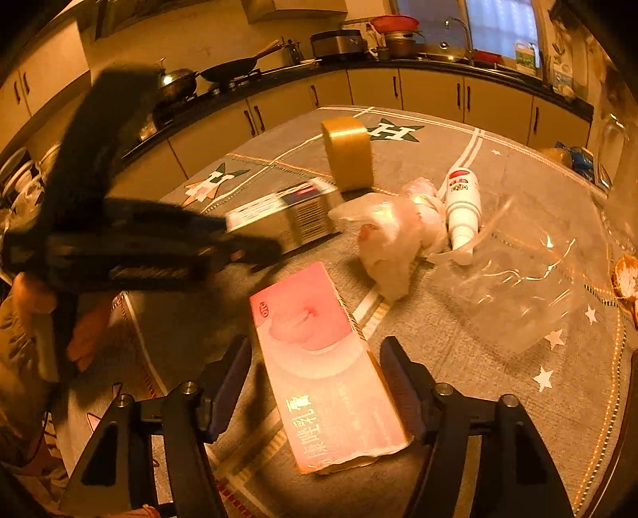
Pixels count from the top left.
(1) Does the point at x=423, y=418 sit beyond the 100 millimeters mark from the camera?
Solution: no
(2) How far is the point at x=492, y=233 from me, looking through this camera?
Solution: 154 millimeters
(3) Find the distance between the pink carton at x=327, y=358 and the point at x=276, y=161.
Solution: 269 millimeters
